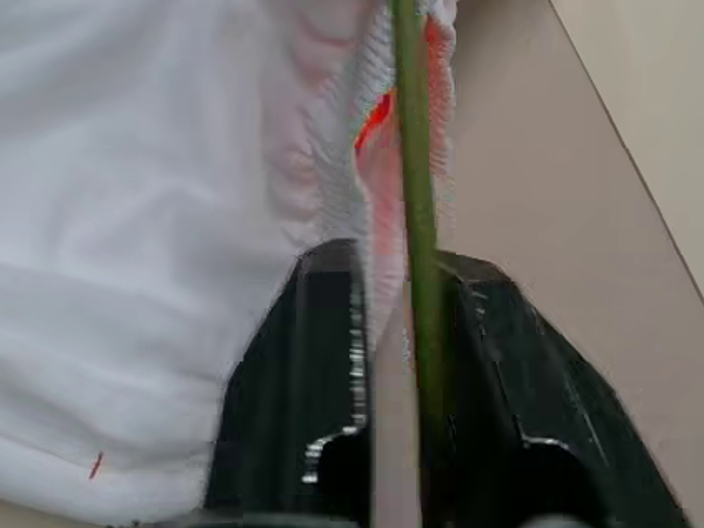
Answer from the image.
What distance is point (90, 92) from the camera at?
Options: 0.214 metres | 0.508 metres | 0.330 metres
0.214 metres
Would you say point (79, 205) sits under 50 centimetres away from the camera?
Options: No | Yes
Yes
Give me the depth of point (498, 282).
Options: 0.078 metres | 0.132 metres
0.078 metres
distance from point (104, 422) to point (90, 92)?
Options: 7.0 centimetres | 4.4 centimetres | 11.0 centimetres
11.0 centimetres
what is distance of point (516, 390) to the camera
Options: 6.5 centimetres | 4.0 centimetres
6.5 centimetres
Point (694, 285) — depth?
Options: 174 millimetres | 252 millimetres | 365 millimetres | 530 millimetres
252 millimetres
